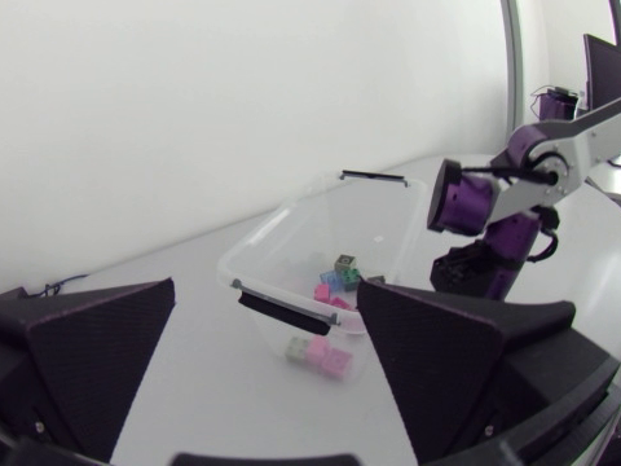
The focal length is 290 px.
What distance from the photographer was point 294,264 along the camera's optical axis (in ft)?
1.569

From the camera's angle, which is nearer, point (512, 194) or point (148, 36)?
point (512, 194)

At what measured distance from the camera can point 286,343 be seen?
38.9 centimetres

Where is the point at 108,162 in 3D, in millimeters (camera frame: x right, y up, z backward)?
(-444, 153, -523)

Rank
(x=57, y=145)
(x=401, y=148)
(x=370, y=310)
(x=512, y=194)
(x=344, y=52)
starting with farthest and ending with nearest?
(x=401, y=148) > (x=344, y=52) > (x=57, y=145) > (x=512, y=194) > (x=370, y=310)

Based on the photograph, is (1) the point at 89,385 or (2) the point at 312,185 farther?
(2) the point at 312,185

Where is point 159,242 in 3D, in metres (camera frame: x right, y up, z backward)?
(-0.378, -0.029, -0.671)

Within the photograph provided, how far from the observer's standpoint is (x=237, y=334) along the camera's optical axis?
0.446 meters

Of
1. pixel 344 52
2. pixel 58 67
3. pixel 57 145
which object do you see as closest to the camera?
pixel 58 67

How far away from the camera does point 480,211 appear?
0.750ft

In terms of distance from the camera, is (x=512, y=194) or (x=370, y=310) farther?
(x=512, y=194)

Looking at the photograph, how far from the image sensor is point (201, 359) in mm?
406

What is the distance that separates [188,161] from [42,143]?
0.362 m

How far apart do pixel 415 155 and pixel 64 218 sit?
3.567 feet

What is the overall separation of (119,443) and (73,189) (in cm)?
54.5

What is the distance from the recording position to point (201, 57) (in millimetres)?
522

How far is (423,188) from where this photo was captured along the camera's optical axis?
0.415m

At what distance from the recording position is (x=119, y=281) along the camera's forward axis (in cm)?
57.2

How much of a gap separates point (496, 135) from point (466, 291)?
1352 mm

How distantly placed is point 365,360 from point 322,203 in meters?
0.269

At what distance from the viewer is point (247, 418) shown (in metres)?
0.322

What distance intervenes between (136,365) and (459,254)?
285mm

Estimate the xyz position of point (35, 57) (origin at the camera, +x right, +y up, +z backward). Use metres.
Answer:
(-0.561, 0.364, -0.320)
